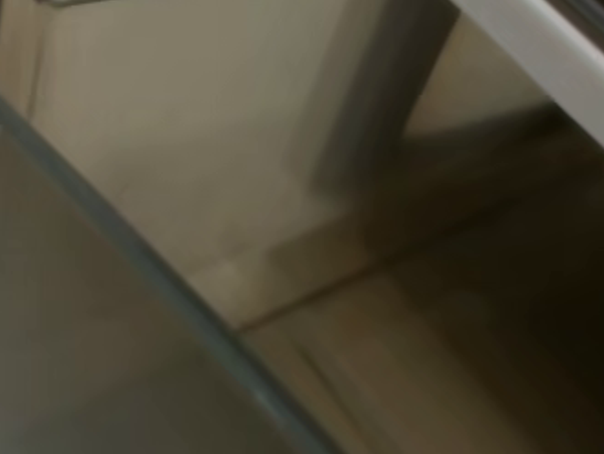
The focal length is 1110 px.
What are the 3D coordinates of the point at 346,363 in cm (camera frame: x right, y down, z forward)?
(1.0, 3.1, 24.9)

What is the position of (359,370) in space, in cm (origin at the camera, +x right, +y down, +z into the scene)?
(1.3, 3.2, 24.9)

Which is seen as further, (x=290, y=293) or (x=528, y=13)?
(x=290, y=293)

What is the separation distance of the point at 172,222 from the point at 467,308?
0.080m

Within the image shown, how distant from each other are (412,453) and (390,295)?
43 millimetres

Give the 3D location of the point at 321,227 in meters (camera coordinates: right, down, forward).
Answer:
(0.005, 0.000, 0.274)

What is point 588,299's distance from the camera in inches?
11.40

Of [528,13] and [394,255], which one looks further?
[394,255]

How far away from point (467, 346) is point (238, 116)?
0.271 ft

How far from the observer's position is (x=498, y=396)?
258mm

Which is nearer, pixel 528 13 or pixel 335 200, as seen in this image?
pixel 528 13

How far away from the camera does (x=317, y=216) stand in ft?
0.891

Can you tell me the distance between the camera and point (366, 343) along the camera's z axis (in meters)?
0.255

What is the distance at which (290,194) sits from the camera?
0.850 ft

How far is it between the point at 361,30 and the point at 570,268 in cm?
10.1

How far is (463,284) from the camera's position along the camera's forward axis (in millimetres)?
279

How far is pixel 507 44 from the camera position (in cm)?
18.2

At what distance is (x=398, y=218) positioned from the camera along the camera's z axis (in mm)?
286

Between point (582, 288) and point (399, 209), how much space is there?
0.051 metres

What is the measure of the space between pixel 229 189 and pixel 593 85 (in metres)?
0.094

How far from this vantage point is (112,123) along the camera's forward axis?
0.662 ft
